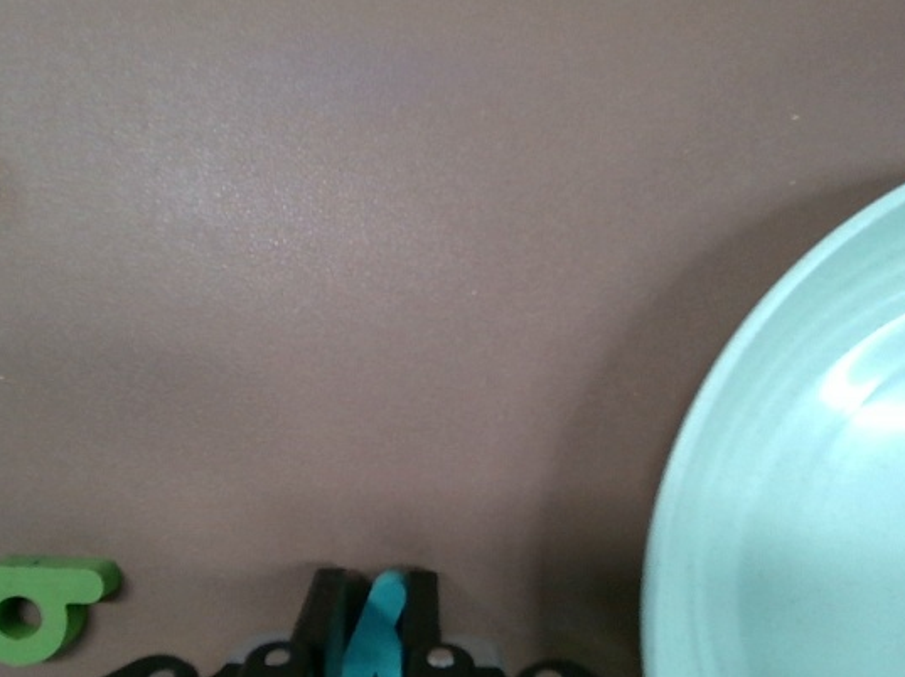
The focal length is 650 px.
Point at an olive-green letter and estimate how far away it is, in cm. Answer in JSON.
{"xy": [34, 607], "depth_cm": 16.2}
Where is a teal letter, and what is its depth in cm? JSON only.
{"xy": [369, 647], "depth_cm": 14.8}
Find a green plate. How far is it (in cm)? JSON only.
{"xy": [821, 526], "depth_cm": 14.8}
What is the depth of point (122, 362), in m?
0.163
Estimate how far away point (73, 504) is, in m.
0.163
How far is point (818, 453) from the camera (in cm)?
14.7
